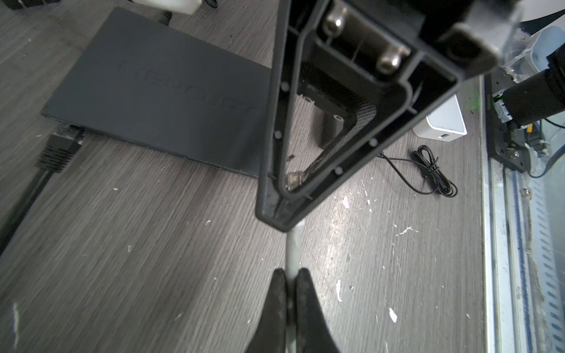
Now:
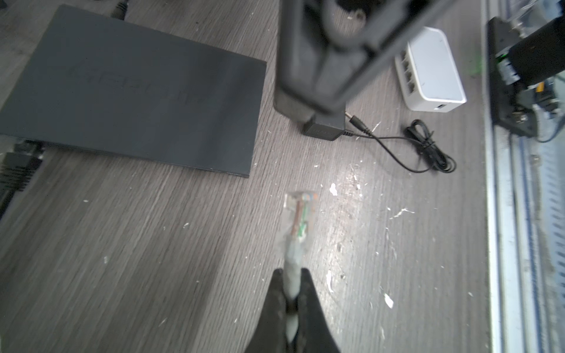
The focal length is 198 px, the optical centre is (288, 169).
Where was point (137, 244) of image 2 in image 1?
[160, 236]
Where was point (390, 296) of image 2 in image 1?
[394, 310]
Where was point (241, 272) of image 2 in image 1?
[256, 273]
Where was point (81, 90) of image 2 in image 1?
[127, 84]
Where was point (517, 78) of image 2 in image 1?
[510, 117]
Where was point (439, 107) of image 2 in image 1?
[442, 136]
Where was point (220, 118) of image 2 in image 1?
[250, 125]
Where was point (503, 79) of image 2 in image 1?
[498, 117]
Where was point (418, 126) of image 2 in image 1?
[424, 151]
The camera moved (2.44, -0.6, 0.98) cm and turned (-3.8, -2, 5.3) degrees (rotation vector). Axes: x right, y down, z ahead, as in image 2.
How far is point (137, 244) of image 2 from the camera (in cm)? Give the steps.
In image 1: (160, 236)
Lens distortion: small
With the camera's turn undone = (160, 236) rotated by (3.8, 2, -5.3) degrees = (178, 231)
Shift in x = 178 - 137 = 41 px
Pixels from centre = 178 - 288 = -110 px
Depth = (focal length × move right - pixels from centre × move ahead) / shift = (198 × 2.44 - (-110) × 0.98) / 41 = (483.12 - (-107.8)) / 41 = 590.92 / 41 = 14.4 cm
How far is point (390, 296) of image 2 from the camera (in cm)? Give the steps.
In image 1: (394, 310)
Lens distortion: small, but non-square pixels can throw off triangulation
Depth ≈ 18.3 cm
